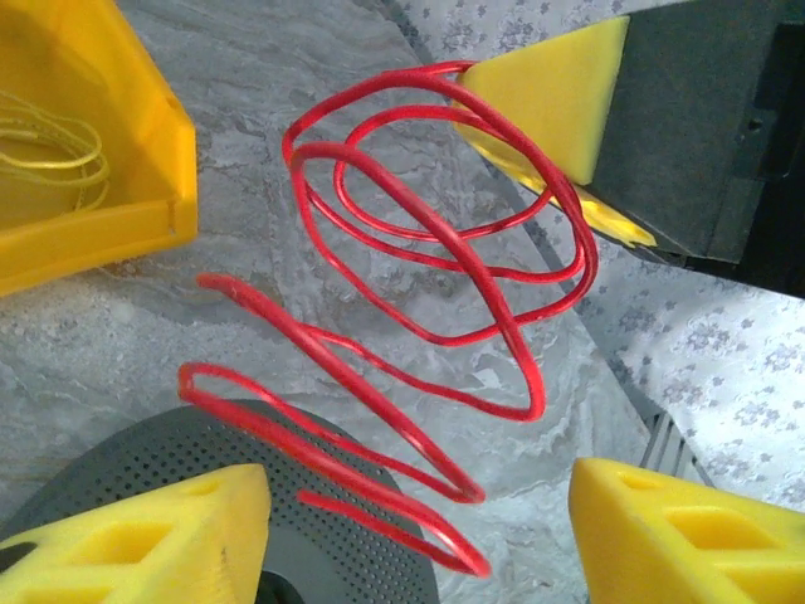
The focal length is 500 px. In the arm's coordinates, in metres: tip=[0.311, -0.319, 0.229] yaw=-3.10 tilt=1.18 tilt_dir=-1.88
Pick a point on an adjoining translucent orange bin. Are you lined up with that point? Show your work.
Adjoining translucent orange bin: at (77, 62)
Going straight down, the gripper lands at: (127, 577)
Error right in the picture ≈ -0.115 m
Error up in the picture ≈ 0.255 m
Picture right, in the arm's axes = (cos(yaw), sin(yaw)) = (cos(-3.10), sin(-3.10)) = (-0.999, -0.042)
Picture up, in the arm's axes = (-sin(yaw), cos(yaw)) = (0.042, -0.999)
Move = error right * picture right + error up * picture up = -0.115 * (-0.999, -0.042) + 0.255 * (0.042, -0.999) = (0.126, -0.250) m
New position = tip + move = (0.311, -0.319) + (0.126, -0.250) = (0.437, -0.569) m
Distance to move = sqrt(0.126^2 + (-0.250)^2) = 0.280 m
Lined up (within 0.02 m)? 0.280 >= 0.02, so no
